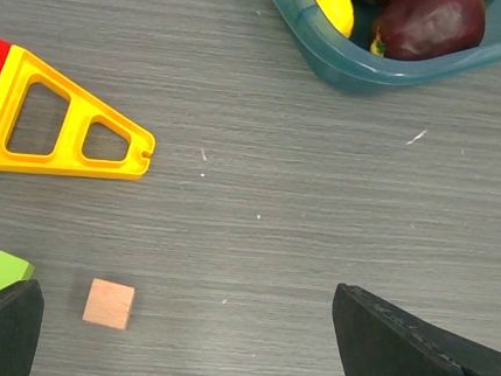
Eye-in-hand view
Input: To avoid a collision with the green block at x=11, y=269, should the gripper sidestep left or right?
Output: Right
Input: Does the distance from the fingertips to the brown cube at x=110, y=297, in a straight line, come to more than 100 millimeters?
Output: Yes
